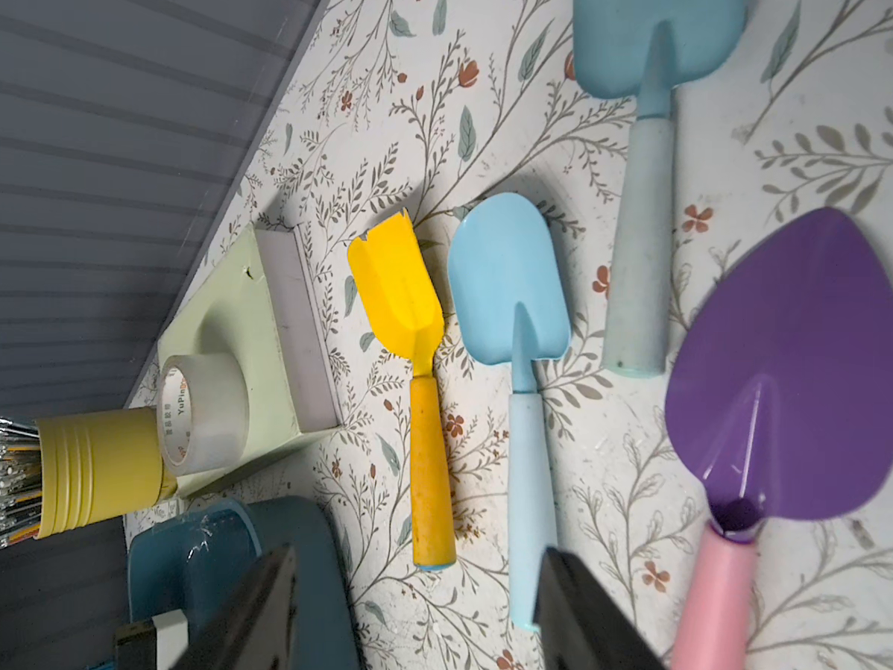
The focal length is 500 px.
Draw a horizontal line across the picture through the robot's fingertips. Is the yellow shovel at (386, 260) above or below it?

above

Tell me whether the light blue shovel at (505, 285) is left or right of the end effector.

right

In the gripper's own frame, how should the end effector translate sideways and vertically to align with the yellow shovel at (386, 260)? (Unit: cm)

2.7 cm left, 4.4 cm down

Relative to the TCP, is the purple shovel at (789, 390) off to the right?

yes

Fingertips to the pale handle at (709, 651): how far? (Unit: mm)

157 mm

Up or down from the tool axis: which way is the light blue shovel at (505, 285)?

down

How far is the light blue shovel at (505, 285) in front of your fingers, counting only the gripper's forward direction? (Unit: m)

0.187 m

